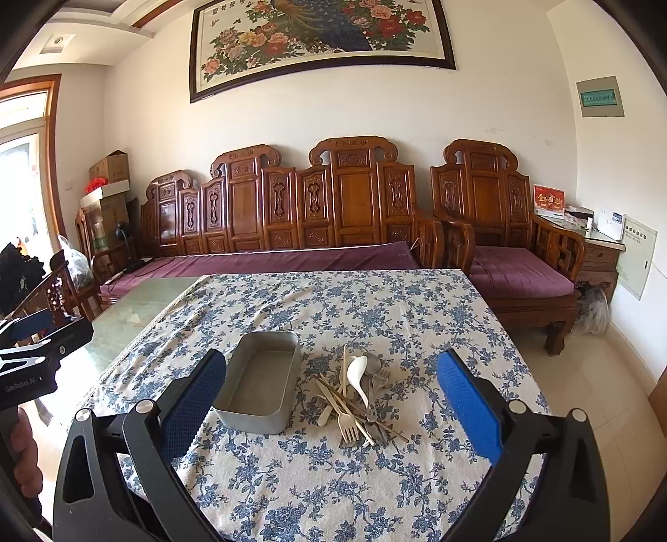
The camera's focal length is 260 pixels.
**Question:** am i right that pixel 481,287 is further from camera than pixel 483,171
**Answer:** No.

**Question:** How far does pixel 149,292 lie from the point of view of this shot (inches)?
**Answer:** 34.6

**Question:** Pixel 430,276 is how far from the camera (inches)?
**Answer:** 31.6

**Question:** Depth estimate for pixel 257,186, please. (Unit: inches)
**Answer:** 59.4

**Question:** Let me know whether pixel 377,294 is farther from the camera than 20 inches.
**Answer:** Yes.

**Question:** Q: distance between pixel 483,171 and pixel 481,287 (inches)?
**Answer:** 33.0

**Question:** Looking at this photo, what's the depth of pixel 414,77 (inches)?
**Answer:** 46.0

